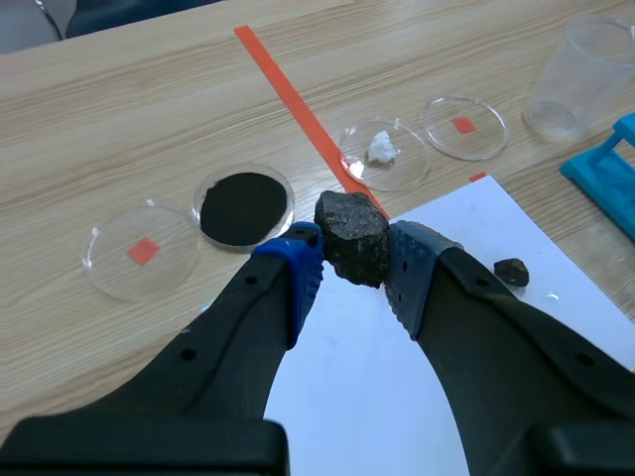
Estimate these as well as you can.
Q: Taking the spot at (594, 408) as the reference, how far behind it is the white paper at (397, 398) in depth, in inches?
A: around 8.4 inches
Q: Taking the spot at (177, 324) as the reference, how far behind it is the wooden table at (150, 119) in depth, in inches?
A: around 4.1 inches
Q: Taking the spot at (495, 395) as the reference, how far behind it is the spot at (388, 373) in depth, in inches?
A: around 7.7 inches
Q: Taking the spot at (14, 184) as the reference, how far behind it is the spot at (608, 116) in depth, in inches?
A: around 3.5 inches
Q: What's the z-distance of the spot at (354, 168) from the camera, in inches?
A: around 14.9 inches
